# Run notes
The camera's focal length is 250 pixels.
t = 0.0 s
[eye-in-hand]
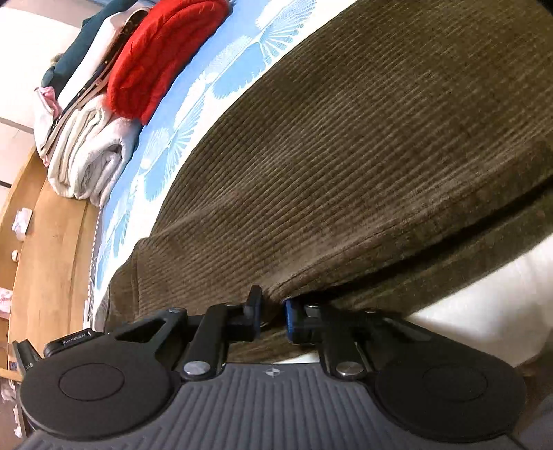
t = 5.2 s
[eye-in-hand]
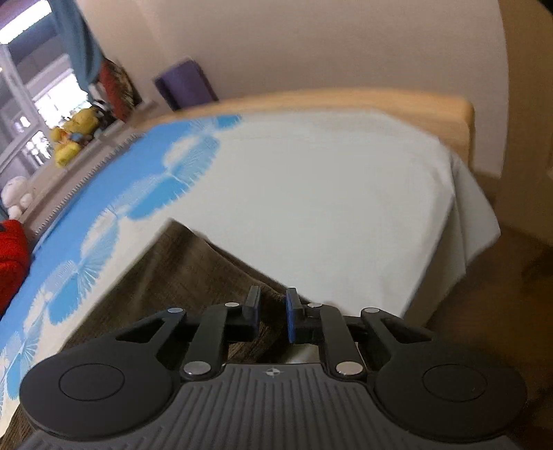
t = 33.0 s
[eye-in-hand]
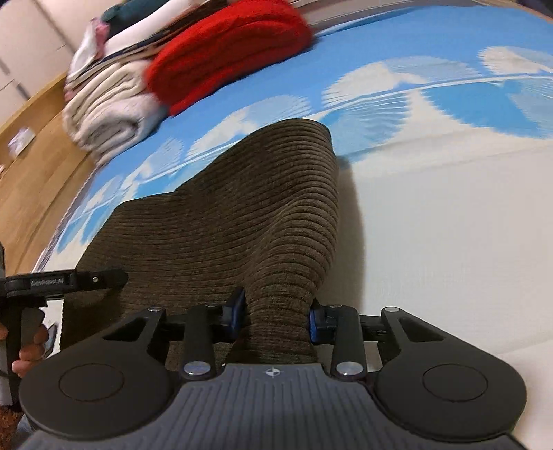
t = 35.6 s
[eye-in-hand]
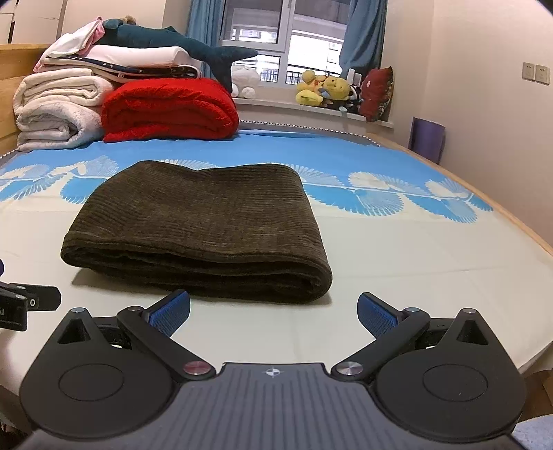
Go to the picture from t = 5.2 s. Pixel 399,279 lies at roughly 18.4 centimetres from the camera.
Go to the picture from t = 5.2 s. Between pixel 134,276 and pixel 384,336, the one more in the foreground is pixel 384,336.
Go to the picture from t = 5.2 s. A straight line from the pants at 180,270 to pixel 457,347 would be 25.5 centimetres long.
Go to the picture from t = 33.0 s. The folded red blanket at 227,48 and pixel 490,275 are 86.3 centimetres apart.
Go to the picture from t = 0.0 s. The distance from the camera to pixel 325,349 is 6.6 centimetres.
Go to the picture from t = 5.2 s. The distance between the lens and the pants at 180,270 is 26.1 centimetres.
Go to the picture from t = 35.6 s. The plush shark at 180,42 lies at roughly 91.4 centimetres from the camera.
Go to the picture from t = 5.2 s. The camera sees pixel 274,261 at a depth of 25.3 centimetres.
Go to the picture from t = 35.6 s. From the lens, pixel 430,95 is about 130.8 centimetres away.
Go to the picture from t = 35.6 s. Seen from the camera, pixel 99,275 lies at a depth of 27.5 centimetres.
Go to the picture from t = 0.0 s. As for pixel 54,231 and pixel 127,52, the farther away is pixel 54,231.
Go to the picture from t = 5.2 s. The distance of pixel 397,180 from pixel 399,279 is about 11.5 centimetres.
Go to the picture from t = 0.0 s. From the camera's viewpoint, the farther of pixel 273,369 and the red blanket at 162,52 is the red blanket at 162,52.
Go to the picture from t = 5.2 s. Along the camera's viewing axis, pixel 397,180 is 24.6 centimetres out.
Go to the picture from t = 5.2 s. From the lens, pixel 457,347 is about 5.6 centimetres away.
